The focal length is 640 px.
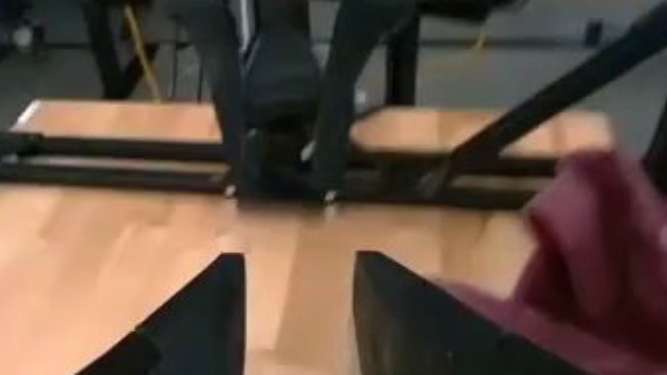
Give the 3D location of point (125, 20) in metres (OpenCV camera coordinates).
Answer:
(-0.787, -0.630, 2.314)

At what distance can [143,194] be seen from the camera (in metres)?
0.708

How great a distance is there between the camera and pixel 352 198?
68.7 centimetres

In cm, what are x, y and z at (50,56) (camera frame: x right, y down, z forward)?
(-126.6, -58.8, 269.7)

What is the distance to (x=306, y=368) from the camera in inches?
21.17

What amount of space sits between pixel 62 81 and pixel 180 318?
107.40 inches

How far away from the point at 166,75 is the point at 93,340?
2060 millimetres

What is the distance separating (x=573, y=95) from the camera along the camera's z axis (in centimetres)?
57.8

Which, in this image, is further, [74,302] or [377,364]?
[74,302]

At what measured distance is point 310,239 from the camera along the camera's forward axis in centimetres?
65.1

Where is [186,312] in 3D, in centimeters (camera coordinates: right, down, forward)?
(-1.9, 1.6, 8.0)

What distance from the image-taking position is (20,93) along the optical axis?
2.453 m

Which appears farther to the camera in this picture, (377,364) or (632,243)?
(632,243)

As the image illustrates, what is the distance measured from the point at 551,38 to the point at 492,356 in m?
2.771

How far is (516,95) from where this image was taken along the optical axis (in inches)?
92.24

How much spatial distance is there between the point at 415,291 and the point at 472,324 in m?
0.012

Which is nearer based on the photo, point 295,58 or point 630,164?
point 630,164

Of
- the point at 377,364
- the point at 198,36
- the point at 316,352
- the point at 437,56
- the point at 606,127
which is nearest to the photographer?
the point at 377,364

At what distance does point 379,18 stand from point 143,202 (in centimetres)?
50.0

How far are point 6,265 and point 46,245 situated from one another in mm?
44

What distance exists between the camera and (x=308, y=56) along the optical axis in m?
0.594

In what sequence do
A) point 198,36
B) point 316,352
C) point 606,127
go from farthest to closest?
point 606,127 > point 316,352 > point 198,36

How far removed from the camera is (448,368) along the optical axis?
7.2 centimetres
